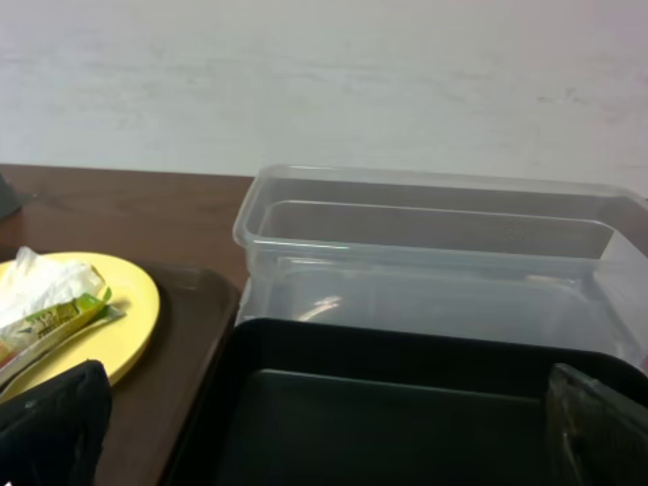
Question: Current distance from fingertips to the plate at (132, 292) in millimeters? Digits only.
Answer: 307

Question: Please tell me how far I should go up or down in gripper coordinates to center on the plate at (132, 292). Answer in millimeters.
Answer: down 117

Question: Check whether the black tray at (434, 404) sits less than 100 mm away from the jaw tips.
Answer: no

